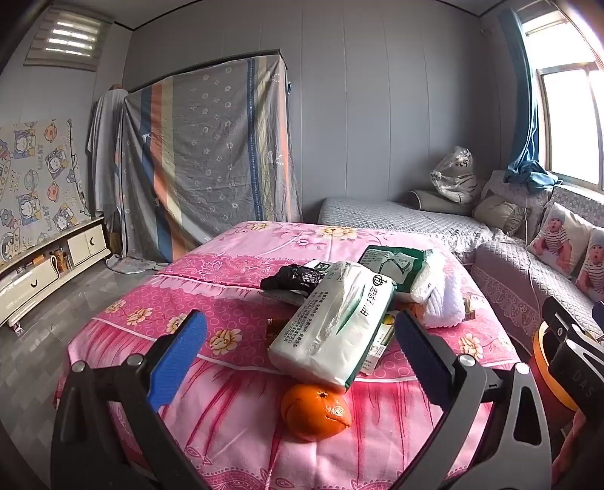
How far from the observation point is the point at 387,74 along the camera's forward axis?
160.6cm

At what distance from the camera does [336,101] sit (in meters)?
1.761

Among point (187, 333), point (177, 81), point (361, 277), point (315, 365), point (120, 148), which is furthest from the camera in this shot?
point (120, 148)

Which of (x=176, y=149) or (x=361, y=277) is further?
(x=176, y=149)

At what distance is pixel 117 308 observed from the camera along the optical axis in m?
0.319

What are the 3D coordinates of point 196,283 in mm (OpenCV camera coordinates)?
(-213, 77, 430)

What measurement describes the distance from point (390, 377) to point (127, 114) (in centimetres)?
241.9

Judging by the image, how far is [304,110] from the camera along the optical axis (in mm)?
1816

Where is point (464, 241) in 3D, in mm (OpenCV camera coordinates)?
(933, -18, 1100)

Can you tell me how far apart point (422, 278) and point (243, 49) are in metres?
2.463

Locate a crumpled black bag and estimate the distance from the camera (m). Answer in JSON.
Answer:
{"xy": [293, 281], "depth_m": 0.331}

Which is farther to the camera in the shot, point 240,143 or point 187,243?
point 187,243

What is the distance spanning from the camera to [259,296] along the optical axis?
39.6cm

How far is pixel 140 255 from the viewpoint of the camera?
183.8cm

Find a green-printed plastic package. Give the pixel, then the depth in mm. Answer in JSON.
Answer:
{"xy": [393, 270], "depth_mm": 330}

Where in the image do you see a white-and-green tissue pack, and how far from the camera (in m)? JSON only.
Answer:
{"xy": [332, 324], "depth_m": 0.223}

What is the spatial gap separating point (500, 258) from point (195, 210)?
2.012 m

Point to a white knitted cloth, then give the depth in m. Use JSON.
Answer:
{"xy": [442, 298], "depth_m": 0.280}

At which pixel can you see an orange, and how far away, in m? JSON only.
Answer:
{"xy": [316, 412], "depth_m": 0.158}

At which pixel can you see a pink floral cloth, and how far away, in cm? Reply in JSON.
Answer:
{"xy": [211, 302], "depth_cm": 37.2}

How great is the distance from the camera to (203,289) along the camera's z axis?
413mm

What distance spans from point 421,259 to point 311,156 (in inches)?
72.75

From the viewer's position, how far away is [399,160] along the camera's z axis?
6.221 ft
